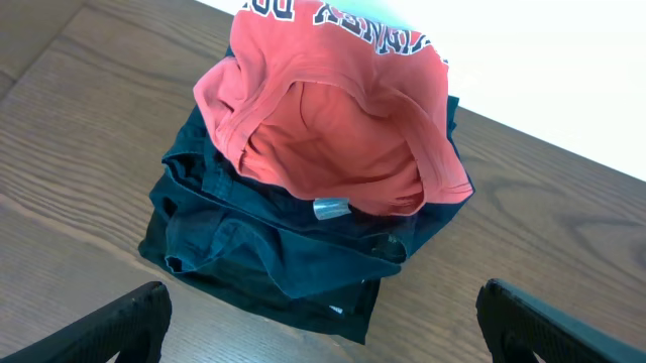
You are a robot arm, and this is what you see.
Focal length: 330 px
the surface at (293,223) camera distance - 27.5 cm
range to the surface at (274,136) - 28.5 cm
less depth (the surface at (428,344) vs the surface at (281,111)) - the surface at (281,111)
the surface at (598,62) camera range - 32.1 cm
